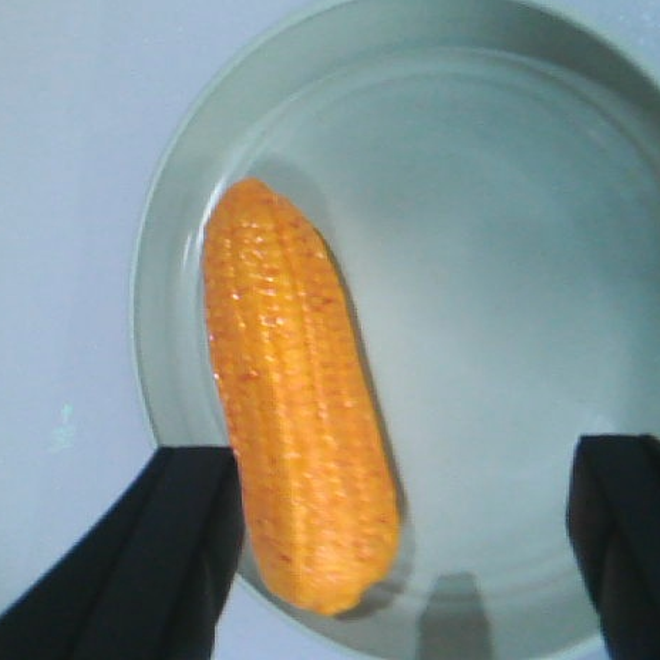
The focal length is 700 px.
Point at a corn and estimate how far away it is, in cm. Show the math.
Location: (300, 404)
Edge pixels: (253, 180), (346, 612)
Span in pixels = sqrt((346 - 253)^2 + (612 - 180)^2) = 442 px
True span ≈ 13.1 cm
Distance = focal length * true span / span in pixels = 700 * 13.1 / 442 = 20.7 cm
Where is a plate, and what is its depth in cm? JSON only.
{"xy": [551, 262], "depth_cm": 19.8}
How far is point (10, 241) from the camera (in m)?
0.31
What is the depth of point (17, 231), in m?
0.31
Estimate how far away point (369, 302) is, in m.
0.23
